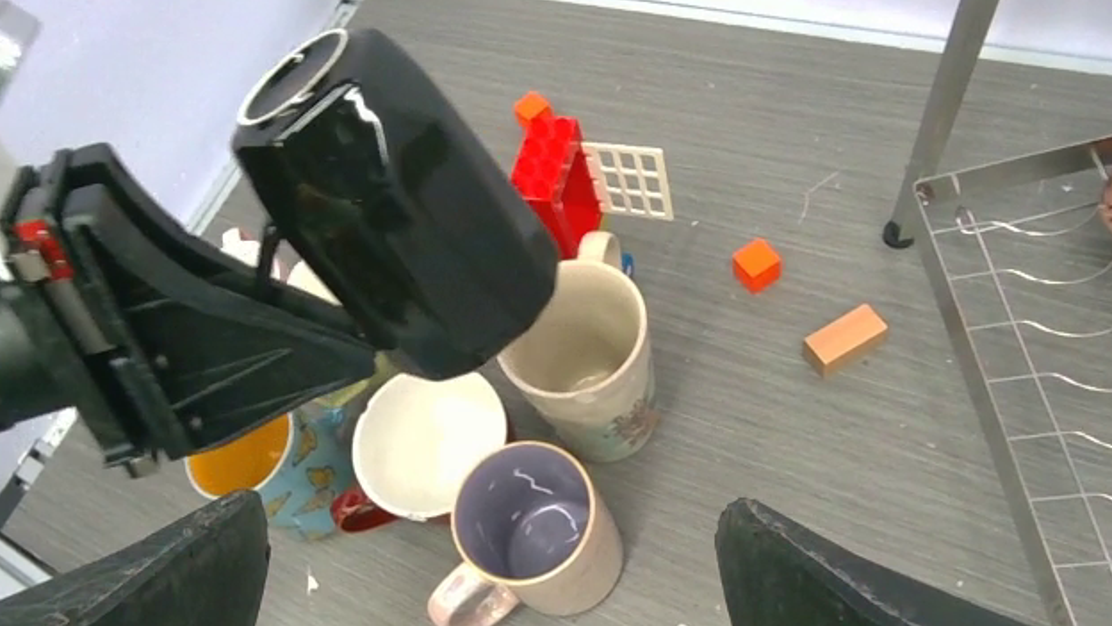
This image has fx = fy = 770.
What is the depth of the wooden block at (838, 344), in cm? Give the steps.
Actual span ~ 5.5 cm
Edges: (810, 361), (881, 319)
Span in the image = sqrt((881 - 810)**2 + (361 - 319)**2) = 82 px
Distance from the camera = focal length * actual span / span in the image = 770 * 5.5 / 82 = 51.6 cm
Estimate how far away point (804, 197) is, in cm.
60.7
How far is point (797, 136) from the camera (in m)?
0.63
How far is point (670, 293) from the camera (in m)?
0.61
